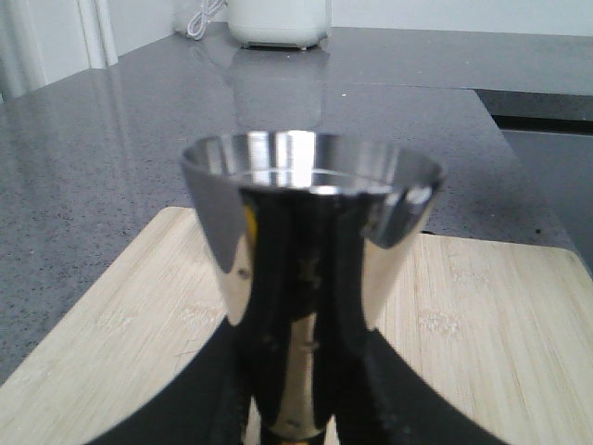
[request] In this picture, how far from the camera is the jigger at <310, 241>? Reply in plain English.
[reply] Estimated at 0.06 m.
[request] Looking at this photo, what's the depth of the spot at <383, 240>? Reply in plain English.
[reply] About 0.07 m from the camera.
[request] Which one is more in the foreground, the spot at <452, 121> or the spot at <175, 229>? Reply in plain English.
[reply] Closer: the spot at <175, 229>
